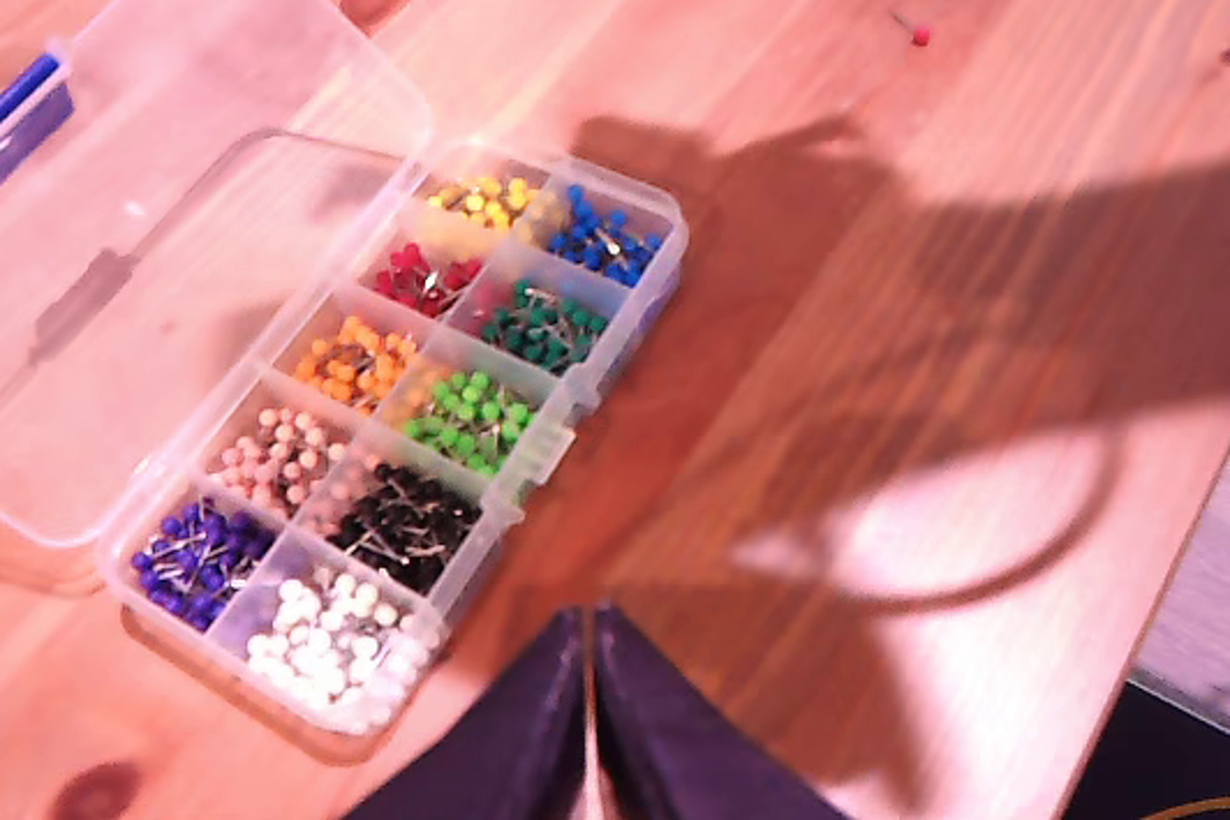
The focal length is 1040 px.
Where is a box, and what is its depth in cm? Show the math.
Location: (82, 308)
Opposite edges: (76, 543), (388, 62)
Apparent size = √((388 - 76)² + (543 - 62)²) = 573 px
True size ≈ 14.3 cm
Depth = focal length · true size / apparent size = 1040 · 14.3 / 573 = 26.0 cm
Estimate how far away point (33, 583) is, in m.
0.214
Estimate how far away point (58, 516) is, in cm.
22.1
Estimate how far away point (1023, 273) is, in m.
0.224
